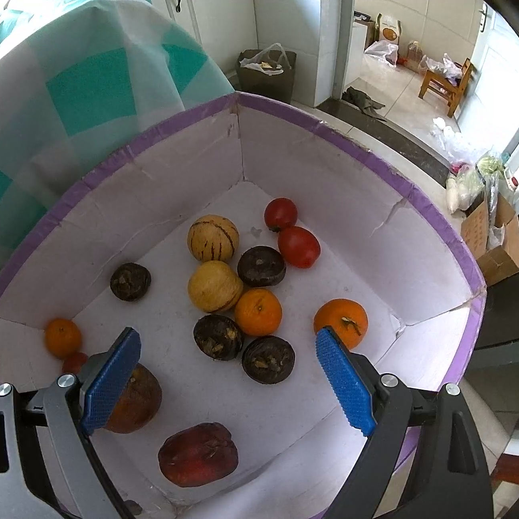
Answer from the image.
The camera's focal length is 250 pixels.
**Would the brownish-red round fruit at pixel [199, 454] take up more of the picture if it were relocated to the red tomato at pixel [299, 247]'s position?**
No.

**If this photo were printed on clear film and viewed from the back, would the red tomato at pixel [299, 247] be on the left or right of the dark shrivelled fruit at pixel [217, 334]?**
Left.

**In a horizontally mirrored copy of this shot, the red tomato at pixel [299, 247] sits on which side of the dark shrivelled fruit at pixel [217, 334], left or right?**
Left.

